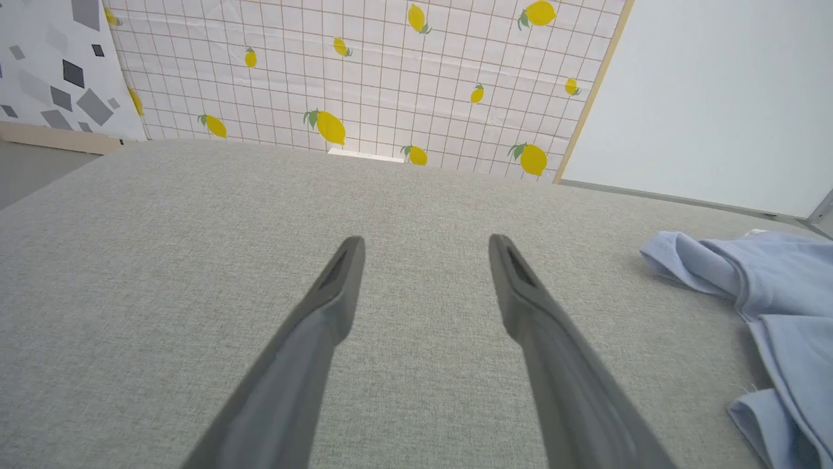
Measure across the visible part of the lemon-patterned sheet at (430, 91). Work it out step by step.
Physical size ~ 121.2 cm
Edges: (135, 91), (597, 91)
Size in pixels = 597 - 135 = 462 px
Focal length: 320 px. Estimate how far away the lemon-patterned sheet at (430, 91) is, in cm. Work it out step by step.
Distance from the camera = focal length * physical size / size in pixels = 320 * 121.2 / 462 = 83.9 cm
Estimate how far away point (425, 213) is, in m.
0.305
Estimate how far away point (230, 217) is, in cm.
26.5
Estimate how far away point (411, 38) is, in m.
0.739
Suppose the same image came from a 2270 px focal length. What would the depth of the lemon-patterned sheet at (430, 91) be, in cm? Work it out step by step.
Distance from the camera = focal length * physical size / size in pixels = 2270 * 121.2 / 462 = 595.5 cm
